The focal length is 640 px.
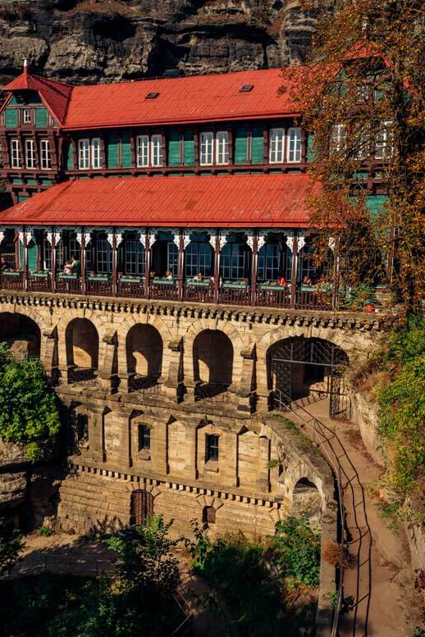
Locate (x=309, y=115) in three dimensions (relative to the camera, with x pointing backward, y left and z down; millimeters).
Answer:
(-24763, -3714, -7788)

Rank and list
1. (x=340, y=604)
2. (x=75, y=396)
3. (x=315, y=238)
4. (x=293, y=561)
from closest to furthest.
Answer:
(x=340, y=604)
(x=293, y=561)
(x=315, y=238)
(x=75, y=396)

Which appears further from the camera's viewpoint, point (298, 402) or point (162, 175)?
point (162, 175)

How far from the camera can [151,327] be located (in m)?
35.2

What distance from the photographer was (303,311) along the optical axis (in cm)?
2923

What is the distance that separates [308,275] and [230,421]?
863 centimetres

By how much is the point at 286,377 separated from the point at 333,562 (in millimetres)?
13869

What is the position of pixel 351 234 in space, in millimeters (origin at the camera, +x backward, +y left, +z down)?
(-25364, -5466, -3318)

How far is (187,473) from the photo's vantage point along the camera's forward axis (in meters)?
30.7

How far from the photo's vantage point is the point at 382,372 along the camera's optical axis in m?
25.2

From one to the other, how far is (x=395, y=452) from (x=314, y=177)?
1089 centimetres

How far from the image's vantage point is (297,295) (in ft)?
98.9

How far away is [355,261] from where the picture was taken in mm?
25369

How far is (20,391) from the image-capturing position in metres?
31.0

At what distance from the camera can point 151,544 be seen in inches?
985

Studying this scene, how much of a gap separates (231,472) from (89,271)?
14.6 meters

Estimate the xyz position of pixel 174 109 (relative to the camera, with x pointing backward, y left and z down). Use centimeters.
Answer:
(-3642, 218, -1187)

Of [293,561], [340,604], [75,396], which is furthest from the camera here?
[75,396]

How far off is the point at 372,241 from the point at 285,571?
41.4 ft

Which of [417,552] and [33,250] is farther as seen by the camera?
[33,250]

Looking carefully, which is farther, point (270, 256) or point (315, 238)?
point (270, 256)

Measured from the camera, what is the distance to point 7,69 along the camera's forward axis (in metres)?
44.3

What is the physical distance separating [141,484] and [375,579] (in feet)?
53.7
